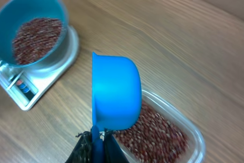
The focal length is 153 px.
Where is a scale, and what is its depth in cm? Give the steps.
Pixel: (36, 77)
Edge pixels: (7, 92), (76, 33)
Size in the image = √((76 - 7)² + (92 - 33)²) = 91 px
Real size ≈ 22.6 cm
Distance = focal length × real size / size in the image = 153 × 22.6 / 91 = 38.0 cm
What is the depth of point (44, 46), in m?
0.344
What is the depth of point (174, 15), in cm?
37.0
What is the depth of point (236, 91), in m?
0.306
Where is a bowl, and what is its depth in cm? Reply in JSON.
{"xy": [29, 28], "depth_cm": 35.8}
